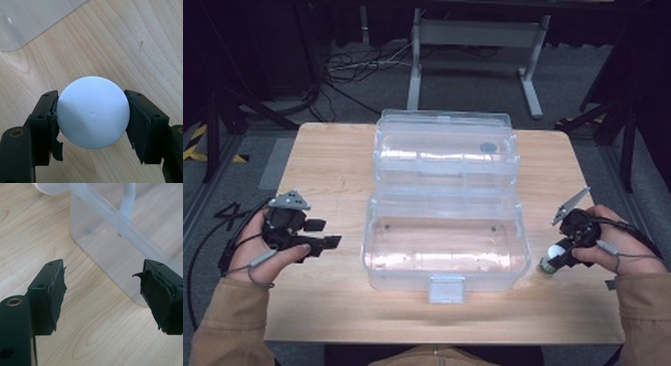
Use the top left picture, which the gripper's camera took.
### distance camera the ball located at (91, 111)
approximately 0.089 m

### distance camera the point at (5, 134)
approximately 0.065 m

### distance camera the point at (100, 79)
approximately 0.092 m

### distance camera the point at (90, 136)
approximately 0.088 m

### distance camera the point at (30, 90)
approximately 0.156 m

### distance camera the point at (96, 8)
approximately 0.152 m

